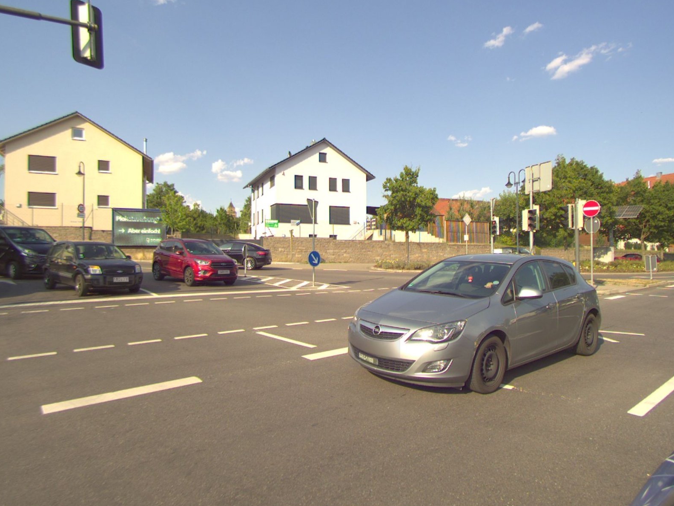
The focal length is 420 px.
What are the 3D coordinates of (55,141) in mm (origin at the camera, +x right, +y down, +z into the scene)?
(-22601, -8648, 34094)

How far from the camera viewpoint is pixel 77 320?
8.28 m

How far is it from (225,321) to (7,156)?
114ft

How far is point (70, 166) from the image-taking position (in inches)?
1358

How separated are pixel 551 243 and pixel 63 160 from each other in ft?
172

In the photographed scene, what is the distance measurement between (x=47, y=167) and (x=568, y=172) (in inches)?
1598

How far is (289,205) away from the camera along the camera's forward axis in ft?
138

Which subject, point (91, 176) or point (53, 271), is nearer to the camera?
point (53, 271)

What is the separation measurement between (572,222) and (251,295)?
12.9 meters

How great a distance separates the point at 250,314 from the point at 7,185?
33.9 meters

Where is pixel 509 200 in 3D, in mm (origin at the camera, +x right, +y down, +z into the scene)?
(19781, -5807, 48300)

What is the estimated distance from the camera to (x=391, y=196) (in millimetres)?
28601

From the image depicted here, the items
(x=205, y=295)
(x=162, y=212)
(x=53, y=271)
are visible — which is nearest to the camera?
(x=205, y=295)

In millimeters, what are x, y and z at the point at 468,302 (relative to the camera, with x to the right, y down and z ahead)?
(1460, 532, 4670)

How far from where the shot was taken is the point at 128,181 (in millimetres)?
36192

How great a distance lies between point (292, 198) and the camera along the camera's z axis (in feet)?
138

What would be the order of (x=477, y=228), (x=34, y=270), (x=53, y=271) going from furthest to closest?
(x=477, y=228), (x=34, y=270), (x=53, y=271)

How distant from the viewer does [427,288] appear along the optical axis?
5518 millimetres

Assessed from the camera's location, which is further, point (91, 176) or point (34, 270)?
point (91, 176)

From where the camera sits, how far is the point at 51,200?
3399 cm

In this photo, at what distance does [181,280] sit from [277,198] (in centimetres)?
2569

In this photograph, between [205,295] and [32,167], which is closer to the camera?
[205,295]

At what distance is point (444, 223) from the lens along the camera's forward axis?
47.2m
